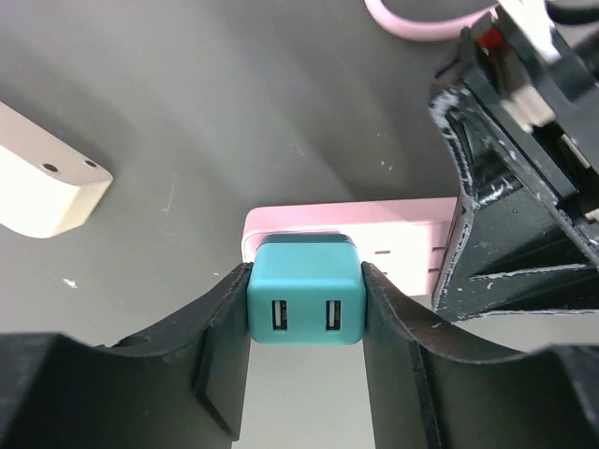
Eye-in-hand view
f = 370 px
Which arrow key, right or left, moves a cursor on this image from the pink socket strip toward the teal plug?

Left.

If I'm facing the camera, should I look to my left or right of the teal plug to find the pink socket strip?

Left.

